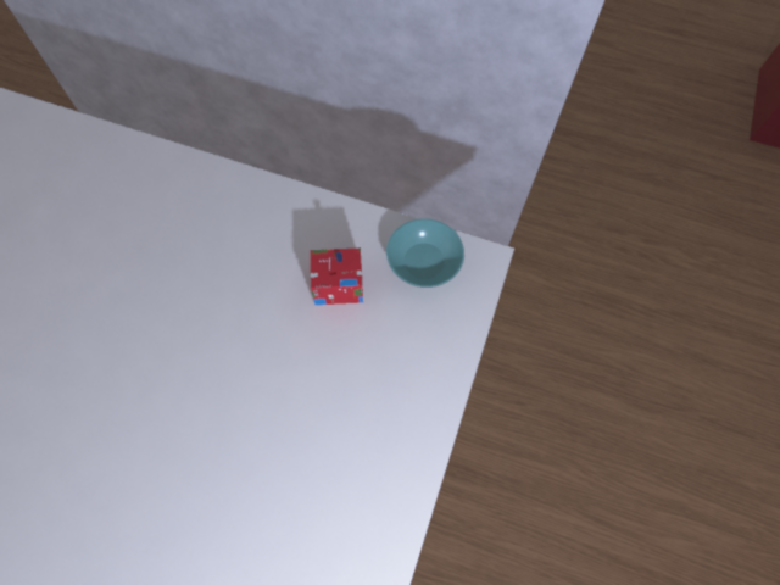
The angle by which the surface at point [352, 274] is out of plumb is 90 deg.
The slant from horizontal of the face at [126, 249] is 0 deg.
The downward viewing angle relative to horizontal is 66 deg.
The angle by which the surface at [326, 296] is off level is 90 deg.
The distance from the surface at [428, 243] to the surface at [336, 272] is 17 cm.
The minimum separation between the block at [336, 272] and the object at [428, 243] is 4 cm.
